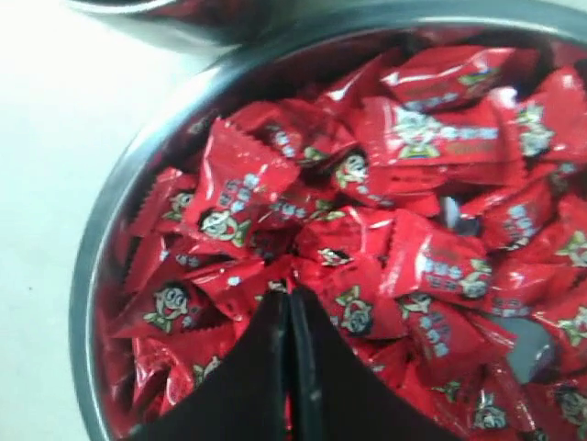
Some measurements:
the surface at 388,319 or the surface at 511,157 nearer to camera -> The surface at 511,157.
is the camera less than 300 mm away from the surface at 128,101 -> Yes.
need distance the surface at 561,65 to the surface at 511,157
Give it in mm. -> 28 mm.
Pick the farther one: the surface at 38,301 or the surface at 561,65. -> The surface at 38,301.
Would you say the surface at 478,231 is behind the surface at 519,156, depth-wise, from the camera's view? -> Yes.
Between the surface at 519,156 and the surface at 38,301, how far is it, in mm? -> 198 mm.
